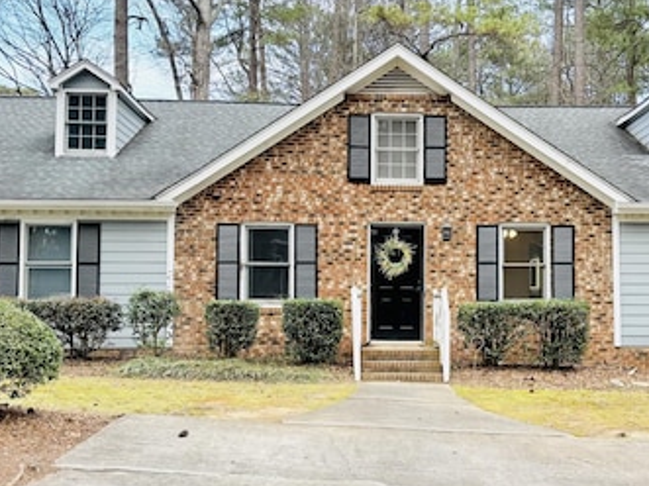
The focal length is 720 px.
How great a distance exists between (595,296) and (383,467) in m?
8.06

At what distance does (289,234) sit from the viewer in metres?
12.6

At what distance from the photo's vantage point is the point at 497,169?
40.2ft

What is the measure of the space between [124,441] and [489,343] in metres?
6.86

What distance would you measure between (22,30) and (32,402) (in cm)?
1689

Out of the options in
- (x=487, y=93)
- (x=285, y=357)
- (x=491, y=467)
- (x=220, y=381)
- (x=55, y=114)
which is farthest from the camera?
(x=487, y=93)

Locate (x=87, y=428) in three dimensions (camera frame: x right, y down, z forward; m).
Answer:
(-1.89, 1.50, 6.01)

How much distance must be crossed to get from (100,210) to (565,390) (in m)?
7.96

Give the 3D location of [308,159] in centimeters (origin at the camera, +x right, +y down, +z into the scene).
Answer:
(-23, -142, 1254)

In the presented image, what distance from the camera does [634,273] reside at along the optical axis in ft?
39.1

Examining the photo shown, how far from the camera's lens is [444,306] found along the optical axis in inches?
416

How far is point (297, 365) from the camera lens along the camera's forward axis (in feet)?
37.3

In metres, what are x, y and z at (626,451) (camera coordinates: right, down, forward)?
(2.54, 1.75, 5.76)

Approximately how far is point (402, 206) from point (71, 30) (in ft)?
46.5

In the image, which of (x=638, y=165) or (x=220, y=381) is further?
(x=638, y=165)

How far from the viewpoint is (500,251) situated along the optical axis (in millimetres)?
12097

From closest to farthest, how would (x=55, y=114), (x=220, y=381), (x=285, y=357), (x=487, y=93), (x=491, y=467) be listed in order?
1. (x=491, y=467)
2. (x=220, y=381)
3. (x=285, y=357)
4. (x=55, y=114)
5. (x=487, y=93)

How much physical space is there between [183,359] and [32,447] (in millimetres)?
6457

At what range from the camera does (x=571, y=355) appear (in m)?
10.9

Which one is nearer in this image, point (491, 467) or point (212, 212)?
point (491, 467)

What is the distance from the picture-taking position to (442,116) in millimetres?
12404

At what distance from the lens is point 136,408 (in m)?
7.31

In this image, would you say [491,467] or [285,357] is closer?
[491,467]
